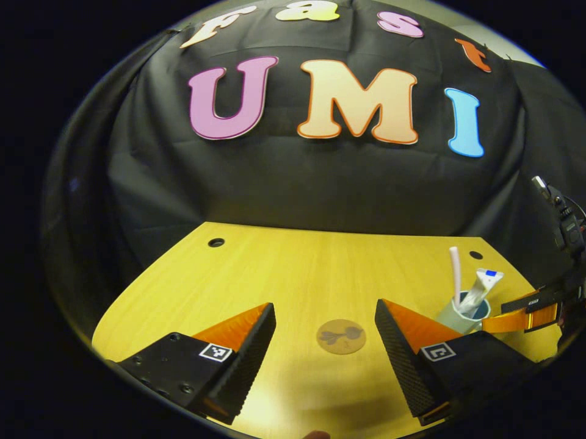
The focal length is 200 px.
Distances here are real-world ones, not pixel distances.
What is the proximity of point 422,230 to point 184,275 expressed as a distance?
2.546 ft

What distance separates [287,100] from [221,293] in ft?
1.882

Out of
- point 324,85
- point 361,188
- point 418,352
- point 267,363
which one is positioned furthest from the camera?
point 361,188

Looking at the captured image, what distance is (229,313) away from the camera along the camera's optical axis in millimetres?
331

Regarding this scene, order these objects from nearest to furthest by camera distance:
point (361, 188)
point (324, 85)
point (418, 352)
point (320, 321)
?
point (418, 352), point (320, 321), point (324, 85), point (361, 188)

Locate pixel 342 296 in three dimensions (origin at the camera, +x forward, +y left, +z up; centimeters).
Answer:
(37.8, -10.0, -18.7)

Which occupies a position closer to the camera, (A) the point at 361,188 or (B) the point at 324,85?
(B) the point at 324,85

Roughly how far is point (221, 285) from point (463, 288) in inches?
23.38

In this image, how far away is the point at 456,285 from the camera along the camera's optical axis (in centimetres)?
18.5

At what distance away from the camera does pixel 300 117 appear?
0.472 meters

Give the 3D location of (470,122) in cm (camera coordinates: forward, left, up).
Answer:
(36.5, -56.5, 38.3)

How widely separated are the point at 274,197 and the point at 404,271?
45.8 cm

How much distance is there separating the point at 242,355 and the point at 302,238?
54.4 centimetres

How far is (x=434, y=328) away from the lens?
0.253ft

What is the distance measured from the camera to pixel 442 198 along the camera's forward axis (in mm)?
523

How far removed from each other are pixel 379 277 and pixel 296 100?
0.579 m

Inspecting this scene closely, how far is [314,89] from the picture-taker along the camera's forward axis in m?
0.426

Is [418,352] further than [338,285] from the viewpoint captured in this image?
No

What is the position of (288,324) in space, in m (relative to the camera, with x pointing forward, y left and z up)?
(0.313, 0.016, -0.217)

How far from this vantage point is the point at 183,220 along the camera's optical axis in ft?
2.181

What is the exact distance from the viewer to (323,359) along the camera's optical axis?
0.235 m

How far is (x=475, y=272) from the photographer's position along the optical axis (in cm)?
36.4

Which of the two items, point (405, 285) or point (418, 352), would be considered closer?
point (418, 352)
